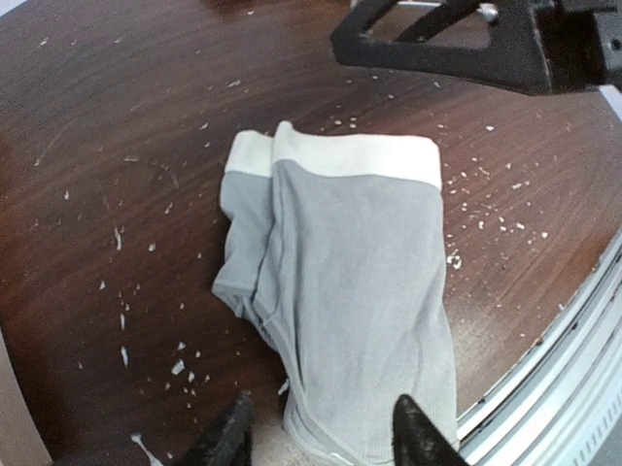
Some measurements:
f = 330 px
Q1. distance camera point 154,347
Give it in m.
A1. 0.182

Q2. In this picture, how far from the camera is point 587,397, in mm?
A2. 217

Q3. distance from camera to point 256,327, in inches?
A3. 7.7

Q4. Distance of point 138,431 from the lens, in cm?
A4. 16.3

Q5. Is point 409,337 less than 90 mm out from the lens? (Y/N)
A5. N.

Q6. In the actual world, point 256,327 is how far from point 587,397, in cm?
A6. 31.2

